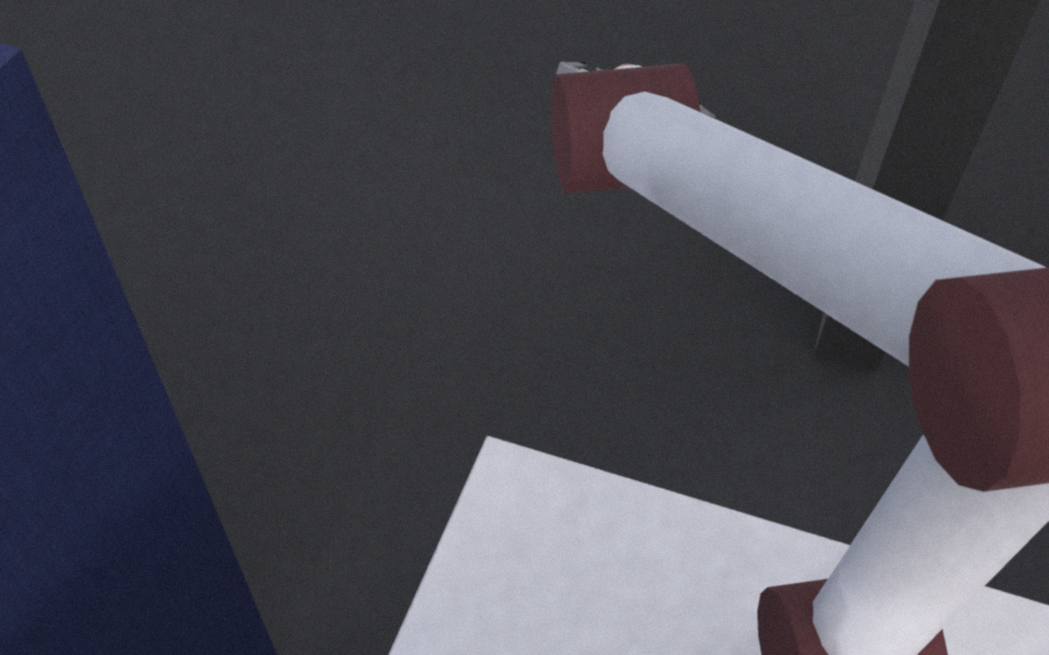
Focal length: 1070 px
| the spot at x=702, y=111 depth estimate | 79.5 cm |
| depth of the spot at x=1008, y=473 | 32.0 cm |
| lens-to-spot at x=510, y=52 distance | 249.0 cm |
| the spot at x=795, y=610 camera distance | 54.0 cm |
| sensor-to-spot at x=965, y=536 distance | 39.6 cm |
| camera depth of the spot at x=165, y=629 | 117.5 cm |
| the spot at x=887, y=651 camera depth | 49.3 cm |
| est. distance the spot at x=887, y=651 to the spot at x=702, y=111 | 43.5 cm |
